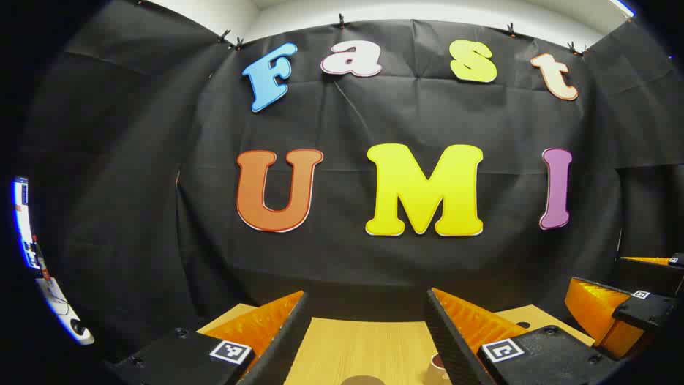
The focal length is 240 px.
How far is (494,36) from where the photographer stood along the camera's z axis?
1.895 ft

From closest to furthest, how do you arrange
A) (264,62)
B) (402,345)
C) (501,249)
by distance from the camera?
(402,345) → (501,249) → (264,62)

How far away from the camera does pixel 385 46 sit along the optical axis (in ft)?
2.266

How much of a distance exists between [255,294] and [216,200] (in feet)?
1.154

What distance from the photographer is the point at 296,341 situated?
0.345ft

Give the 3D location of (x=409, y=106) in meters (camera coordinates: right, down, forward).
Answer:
(0.197, -0.298, 0.636)

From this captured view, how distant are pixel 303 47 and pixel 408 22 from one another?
44.4cm

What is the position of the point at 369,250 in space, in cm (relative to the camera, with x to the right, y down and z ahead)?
(7.0, 17.3, 58.5)

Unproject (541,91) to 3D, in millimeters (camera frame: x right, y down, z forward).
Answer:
(702, -432, 521)

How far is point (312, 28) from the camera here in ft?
2.460

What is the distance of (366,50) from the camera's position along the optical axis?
0.701 meters

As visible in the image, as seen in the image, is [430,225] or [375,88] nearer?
[430,225]

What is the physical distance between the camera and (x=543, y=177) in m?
0.500

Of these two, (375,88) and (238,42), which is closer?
(375,88)

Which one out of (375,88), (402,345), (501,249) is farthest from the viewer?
(375,88)

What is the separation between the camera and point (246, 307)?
60.2 cm

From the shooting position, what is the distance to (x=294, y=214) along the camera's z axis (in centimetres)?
64.1

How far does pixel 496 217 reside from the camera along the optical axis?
53.2 centimetres

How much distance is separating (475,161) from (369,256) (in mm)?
422

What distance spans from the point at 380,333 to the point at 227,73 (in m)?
1.173

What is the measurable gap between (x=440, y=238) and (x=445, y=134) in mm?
334

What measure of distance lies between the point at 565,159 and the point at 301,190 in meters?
0.858

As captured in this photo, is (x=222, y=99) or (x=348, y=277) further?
(x=222, y=99)
